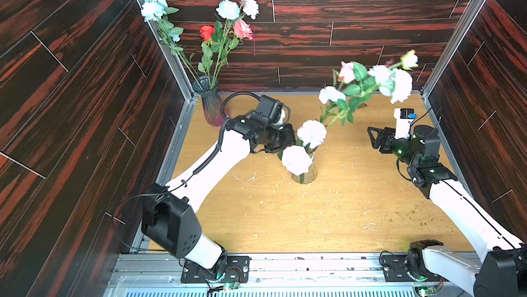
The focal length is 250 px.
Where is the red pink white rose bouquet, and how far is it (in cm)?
(231, 26), 85.9 cm
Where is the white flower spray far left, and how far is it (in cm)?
(154, 7), 80.7 cm
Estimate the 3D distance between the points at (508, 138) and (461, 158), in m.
0.258
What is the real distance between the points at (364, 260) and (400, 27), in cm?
85.0
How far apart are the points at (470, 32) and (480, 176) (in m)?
0.545
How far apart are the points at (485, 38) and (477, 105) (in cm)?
23.4
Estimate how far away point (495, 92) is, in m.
0.820
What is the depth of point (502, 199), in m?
0.801
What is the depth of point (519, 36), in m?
0.731
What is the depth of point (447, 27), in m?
0.975
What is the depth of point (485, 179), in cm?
87.9
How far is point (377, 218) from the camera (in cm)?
85.3
